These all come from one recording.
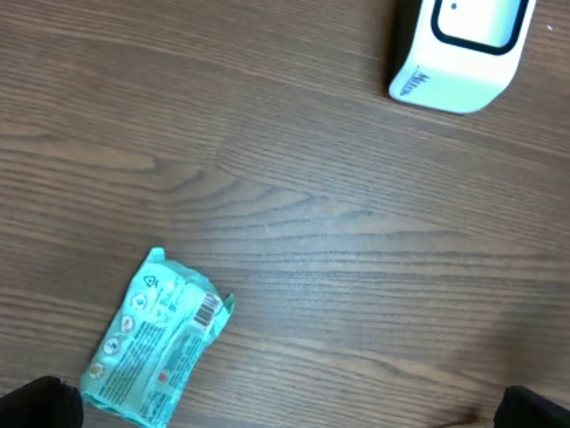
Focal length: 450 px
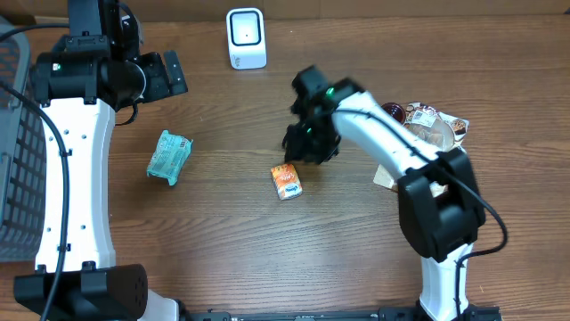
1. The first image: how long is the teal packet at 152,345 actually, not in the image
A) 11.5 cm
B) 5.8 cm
A
